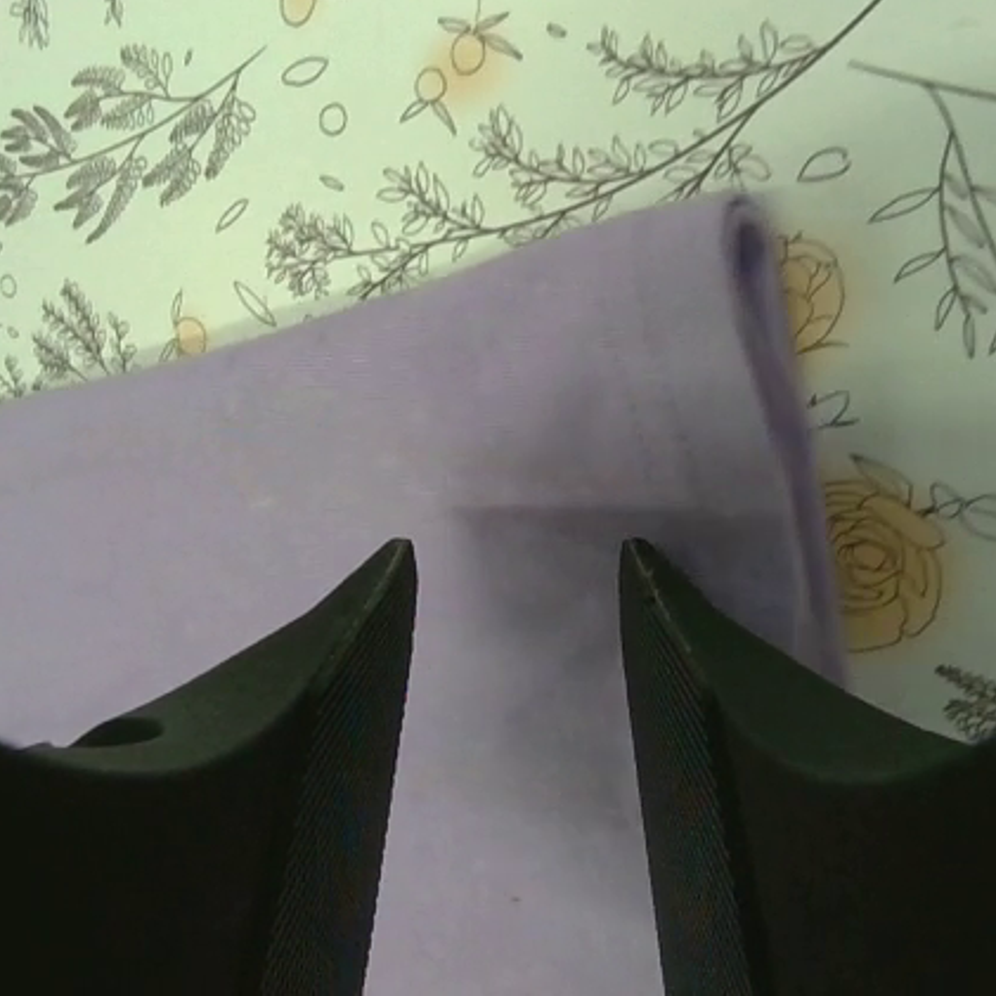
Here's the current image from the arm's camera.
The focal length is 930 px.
The soft lavender fabric t-shirt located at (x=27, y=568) left of the gripper? yes
gripper pushed 0.077 metres where it points... still short of the soft lavender fabric t-shirt? no
